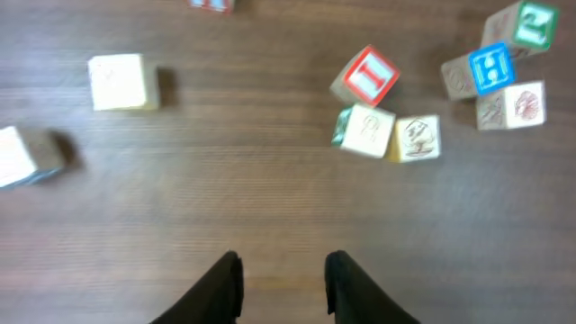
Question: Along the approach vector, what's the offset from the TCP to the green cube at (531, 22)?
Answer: 154 millimeters more.

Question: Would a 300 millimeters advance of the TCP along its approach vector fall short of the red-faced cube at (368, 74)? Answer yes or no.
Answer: No

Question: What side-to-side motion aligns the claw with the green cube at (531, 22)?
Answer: Maybe 169 millimeters to the right.

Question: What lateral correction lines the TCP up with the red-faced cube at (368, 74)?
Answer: Roughly 53 millimeters to the right for the red-faced cube at (368, 74).

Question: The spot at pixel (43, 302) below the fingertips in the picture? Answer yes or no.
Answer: Yes.

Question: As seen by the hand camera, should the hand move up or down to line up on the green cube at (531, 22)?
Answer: I'd say up.

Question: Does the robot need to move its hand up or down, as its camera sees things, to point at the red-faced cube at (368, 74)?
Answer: Up in the wrist-cam view.

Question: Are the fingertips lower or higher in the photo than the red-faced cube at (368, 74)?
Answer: The fingertips are lower in the photo.

